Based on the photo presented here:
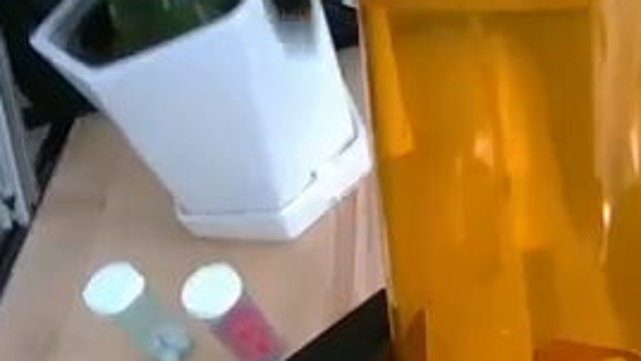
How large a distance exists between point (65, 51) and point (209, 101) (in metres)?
0.081

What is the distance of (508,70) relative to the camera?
0.236 ft

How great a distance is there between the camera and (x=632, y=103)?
0.070 m

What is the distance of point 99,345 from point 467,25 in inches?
16.65

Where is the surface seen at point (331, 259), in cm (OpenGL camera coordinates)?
(0.8, -4.4, -43.8)

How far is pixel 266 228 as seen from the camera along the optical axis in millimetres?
458

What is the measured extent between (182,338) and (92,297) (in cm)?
5.3

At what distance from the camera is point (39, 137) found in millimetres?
636

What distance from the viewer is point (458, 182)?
0.077 meters

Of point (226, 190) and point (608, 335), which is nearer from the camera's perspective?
point (608, 335)

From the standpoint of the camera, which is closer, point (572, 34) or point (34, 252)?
point (572, 34)

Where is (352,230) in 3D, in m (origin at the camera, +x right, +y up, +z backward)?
(0.020, -0.029, -0.448)

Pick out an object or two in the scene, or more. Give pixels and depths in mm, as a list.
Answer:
- medicine bottle (551, 235): 74 mm

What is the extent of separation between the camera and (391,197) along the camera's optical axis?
8.6 cm

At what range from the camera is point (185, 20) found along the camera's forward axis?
0.403 metres

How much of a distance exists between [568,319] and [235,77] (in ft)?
1.069

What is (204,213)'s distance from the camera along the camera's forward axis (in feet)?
1.520

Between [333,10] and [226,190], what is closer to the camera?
[226,190]
